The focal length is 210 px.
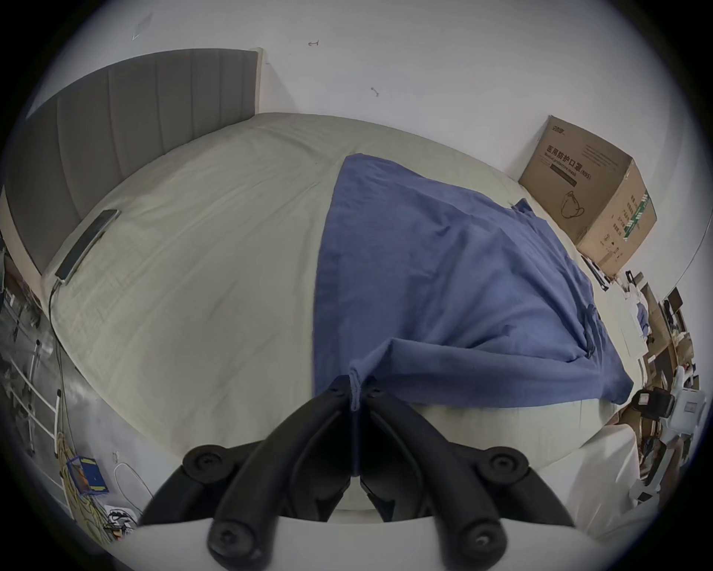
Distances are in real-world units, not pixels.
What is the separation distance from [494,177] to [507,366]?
2.875 ft

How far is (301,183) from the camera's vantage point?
29.1 cm

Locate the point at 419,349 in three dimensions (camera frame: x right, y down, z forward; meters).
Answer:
(0.039, 0.039, 0.124)

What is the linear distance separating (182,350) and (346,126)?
83.3 centimetres

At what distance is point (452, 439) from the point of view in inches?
4.70

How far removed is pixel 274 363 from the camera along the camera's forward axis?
0.134 m

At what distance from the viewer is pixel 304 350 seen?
0.473 ft

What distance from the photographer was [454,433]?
123mm

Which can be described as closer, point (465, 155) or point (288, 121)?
point (288, 121)

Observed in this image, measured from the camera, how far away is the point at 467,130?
781 mm

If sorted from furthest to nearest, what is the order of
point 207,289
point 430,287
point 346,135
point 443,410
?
point 346,135 → point 430,287 → point 207,289 → point 443,410

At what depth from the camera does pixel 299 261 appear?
7.66 inches

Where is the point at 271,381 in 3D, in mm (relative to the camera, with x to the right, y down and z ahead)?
(-58, 64, 126)

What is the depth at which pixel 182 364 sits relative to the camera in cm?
11.4

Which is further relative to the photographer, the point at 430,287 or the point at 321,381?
the point at 430,287

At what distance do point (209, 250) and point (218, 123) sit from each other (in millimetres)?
798

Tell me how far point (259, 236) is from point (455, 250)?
0.741ft

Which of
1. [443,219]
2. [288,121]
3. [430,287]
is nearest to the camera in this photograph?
[430,287]

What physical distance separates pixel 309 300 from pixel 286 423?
11.4 centimetres

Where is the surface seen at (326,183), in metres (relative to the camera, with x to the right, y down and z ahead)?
(-0.048, -0.161, 0.302)

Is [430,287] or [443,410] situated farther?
[430,287]

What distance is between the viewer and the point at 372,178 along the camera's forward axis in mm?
319

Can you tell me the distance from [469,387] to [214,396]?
176 mm
